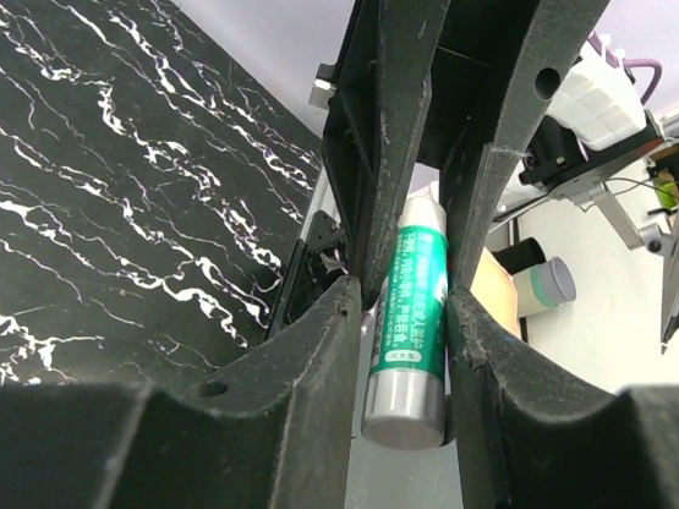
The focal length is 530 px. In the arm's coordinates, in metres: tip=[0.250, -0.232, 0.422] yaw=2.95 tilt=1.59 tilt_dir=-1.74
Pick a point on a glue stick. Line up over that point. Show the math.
Glue stick: at (403, 411)
Spot straight below the gripper: (401, 283)
Error right in the image ~ -0.006 m
Error up in the image ~ -0.040 m
Image right, in the arm's axes = (cos(yaw), sin(yaw)) = (cos(2.95), sin(2.95)) = (-0.982, 0.190)
Image up, in the arm's axes = (-sin(yaw), cos(yaw)) = (-0.190, -0.982)
Move = error right * image right + error up * image up = -0.006 * (-0.982, 0.190) + (-0.040) * (-0.190, -0.982) = (0.013, 0.038) m
Goal = tip + move = (0.250, -0.232) + (0.013, 0.038) = (0.263, -0.194) m
Length of the move = sqrt(0.013**2 + 0.038**2) = 0.040 m
Lined up before moving (within 0.02 m)? 0.040 >= 0.02, so no
